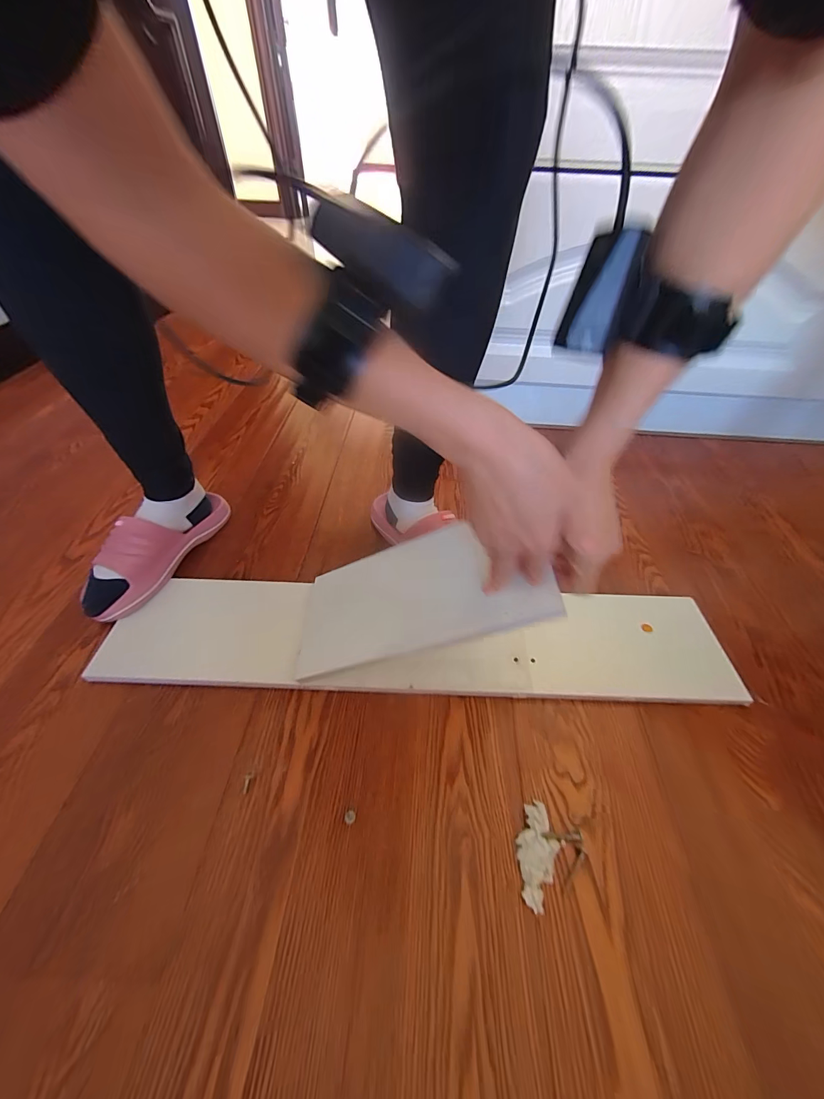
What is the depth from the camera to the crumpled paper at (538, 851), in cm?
34.3
